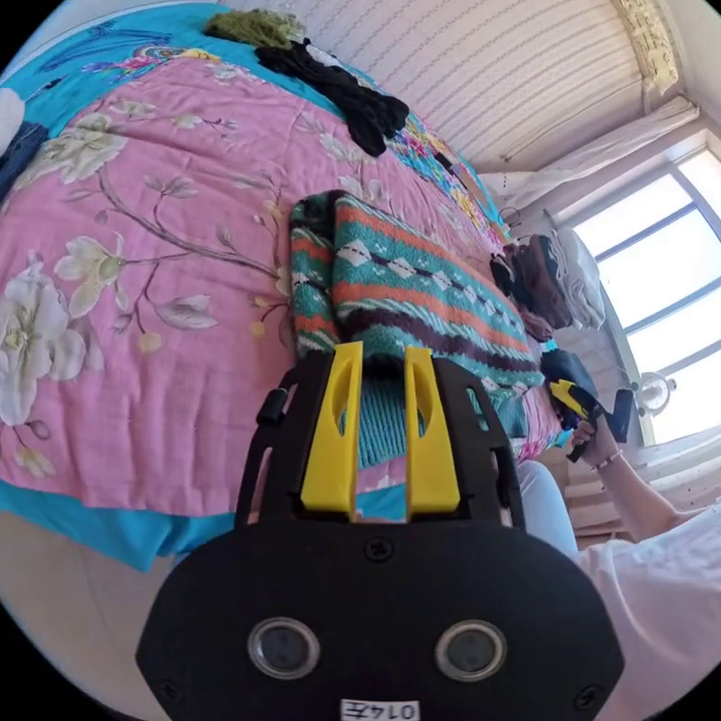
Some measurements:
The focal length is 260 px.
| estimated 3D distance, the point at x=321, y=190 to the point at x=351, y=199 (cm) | 11.3 |
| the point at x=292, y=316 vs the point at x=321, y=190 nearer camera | point at x=292, y=316 |
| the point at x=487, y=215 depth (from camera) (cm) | 106.2 |
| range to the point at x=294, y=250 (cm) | 24.2 |
